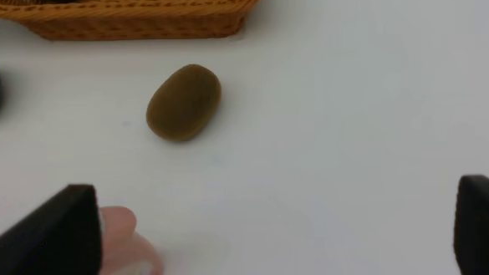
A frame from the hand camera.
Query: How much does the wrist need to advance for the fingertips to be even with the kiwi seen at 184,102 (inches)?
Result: 12.4 inches or so.
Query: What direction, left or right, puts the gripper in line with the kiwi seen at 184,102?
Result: Looks like left.
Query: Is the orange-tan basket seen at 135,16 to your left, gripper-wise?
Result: yes
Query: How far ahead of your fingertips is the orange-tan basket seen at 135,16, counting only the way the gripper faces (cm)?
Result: Roughly 39.7 centimeters.
